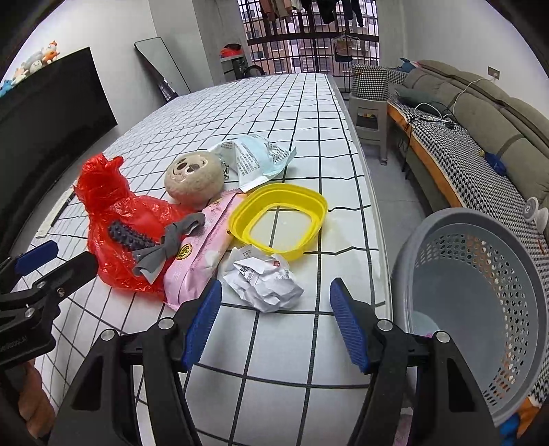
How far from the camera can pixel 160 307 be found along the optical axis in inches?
5.64

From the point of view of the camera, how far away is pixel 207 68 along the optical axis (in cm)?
164.8

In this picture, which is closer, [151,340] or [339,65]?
[151,340]

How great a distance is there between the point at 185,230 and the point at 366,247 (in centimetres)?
13.3

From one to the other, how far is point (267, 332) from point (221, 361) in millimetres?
36

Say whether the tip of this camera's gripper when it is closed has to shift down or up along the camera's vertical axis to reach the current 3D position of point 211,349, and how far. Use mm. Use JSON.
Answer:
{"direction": "down", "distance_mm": 39}

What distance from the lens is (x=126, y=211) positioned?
0.142 metres

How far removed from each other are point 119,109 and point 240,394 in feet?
6.714

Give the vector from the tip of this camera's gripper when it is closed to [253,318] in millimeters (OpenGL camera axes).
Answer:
(-16, -18, -1)

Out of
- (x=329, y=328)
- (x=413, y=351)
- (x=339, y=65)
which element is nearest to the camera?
(x=413, y=351)

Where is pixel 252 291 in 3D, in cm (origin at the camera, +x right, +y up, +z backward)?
(-1.4, -3.4, -12.2)

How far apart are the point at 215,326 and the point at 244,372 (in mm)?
38

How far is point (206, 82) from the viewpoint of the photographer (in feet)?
5.834

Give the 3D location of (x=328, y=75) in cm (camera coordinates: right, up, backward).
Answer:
(21.9, 65.5, -66.6)

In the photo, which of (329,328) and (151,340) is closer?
(151,340)

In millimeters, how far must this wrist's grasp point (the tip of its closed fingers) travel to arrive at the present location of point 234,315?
34

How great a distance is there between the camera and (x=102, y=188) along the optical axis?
0.130 m

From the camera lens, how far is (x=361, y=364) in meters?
0.063

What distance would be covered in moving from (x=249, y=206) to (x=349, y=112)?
1497mm

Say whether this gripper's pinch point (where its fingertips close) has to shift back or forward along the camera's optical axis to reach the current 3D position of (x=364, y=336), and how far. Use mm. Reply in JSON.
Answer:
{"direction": "back", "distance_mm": 59}

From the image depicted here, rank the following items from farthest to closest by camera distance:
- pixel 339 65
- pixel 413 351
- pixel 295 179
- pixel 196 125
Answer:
1. pixel 339 65
2. pixel 196 125
3. pixel 295 179
4. pixel 413 351

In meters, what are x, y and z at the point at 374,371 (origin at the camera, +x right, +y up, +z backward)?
(0.035, -0.048, -0.057)

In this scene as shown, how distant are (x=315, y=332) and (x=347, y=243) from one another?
0.230 feet

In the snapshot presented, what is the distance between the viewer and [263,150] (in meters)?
0.206

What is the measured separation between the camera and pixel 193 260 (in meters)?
0.136

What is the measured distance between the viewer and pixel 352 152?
0.757ft

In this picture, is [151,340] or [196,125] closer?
[151,340]
